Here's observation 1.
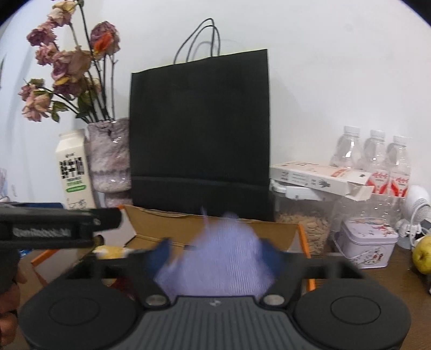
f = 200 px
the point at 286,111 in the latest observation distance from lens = 34 cm
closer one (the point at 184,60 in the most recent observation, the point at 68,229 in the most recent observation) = the point at 68,229 in the most recent observation
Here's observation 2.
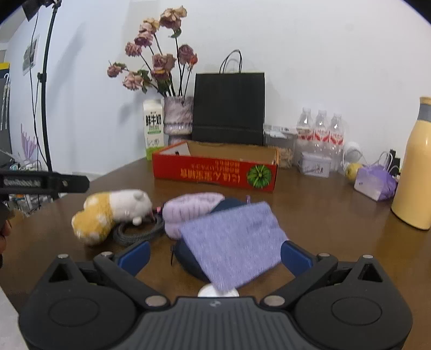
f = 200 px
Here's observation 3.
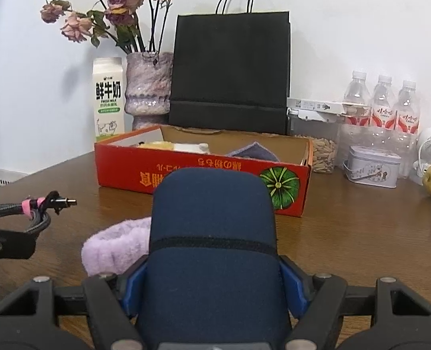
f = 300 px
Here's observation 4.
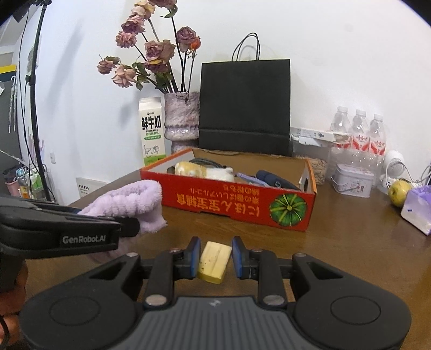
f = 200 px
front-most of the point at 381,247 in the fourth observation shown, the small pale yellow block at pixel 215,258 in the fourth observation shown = the small pale yellow block at pixel 215,258 in the fourth observation shown
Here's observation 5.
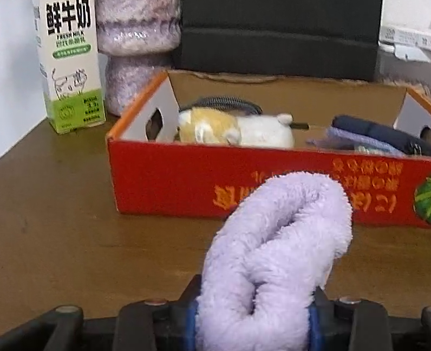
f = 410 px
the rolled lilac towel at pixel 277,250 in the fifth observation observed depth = 12 cm
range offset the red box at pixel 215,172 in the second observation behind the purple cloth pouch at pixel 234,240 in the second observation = 25 cm
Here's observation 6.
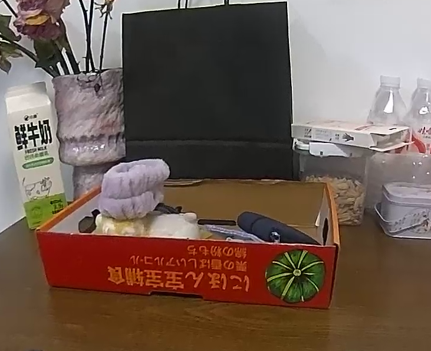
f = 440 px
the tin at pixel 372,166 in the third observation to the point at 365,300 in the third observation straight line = 50 cm
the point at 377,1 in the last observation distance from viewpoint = 64 cm
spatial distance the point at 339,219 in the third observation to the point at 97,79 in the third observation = 57 cm
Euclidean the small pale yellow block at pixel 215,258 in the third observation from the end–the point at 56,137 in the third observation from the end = 152 cm
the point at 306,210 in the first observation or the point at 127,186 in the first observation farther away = the point at 127,186 in the first observation
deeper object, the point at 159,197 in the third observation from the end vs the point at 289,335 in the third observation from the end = the point at 159,197 in the third observation from the end
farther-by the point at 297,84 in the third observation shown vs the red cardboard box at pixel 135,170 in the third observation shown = 22 cm
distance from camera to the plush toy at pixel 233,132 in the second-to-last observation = 35 cm
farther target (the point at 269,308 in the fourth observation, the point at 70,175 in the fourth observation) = the point at 70,175 in the fourth observation
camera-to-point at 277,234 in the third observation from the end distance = 30 cm
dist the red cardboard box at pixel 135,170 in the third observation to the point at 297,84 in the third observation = 43 cm
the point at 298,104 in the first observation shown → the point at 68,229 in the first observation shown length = 39 cm
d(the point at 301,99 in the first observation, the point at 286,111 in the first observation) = 4 cm
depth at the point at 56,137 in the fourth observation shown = 104 cm
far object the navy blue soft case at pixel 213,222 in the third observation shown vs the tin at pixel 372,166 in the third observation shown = the tin
